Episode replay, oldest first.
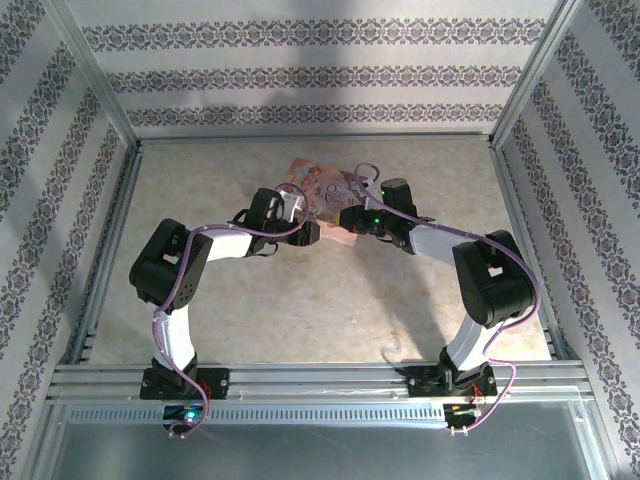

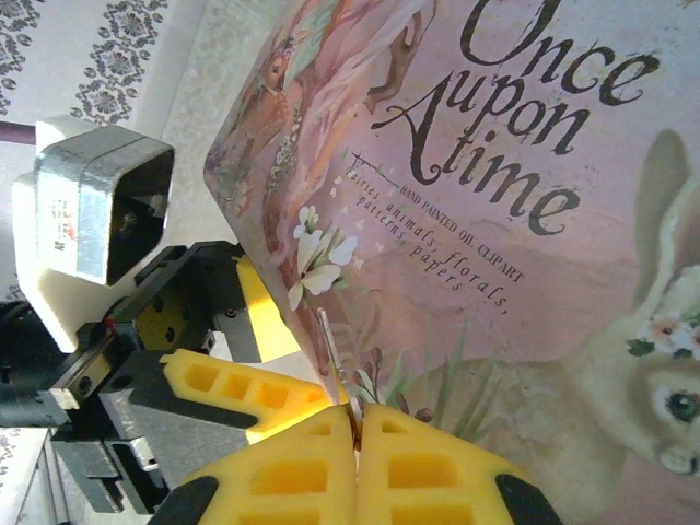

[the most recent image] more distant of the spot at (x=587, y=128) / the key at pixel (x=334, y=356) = the key at pixel (x=334, y=356)
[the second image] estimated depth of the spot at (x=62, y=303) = 0.154 meters
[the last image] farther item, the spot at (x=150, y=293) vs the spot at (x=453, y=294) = the spot at (x=150, y=293)
